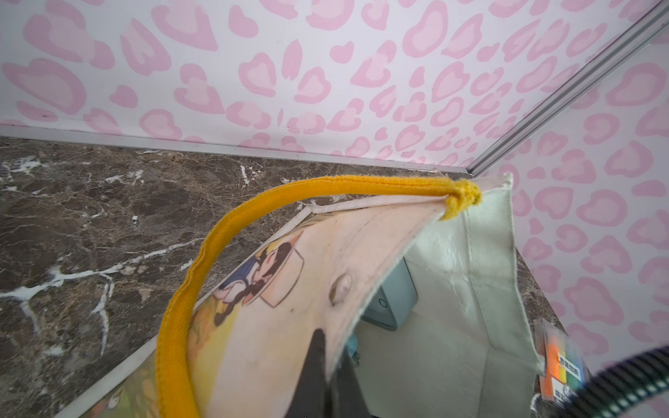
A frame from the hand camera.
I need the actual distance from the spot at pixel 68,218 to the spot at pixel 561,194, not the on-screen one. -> 914 mm.
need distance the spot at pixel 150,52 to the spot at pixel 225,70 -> 91 mm.
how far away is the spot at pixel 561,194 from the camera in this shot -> 550 mm.
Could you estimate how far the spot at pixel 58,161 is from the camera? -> 317 mm.
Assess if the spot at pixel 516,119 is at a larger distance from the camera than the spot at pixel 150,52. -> Yes.
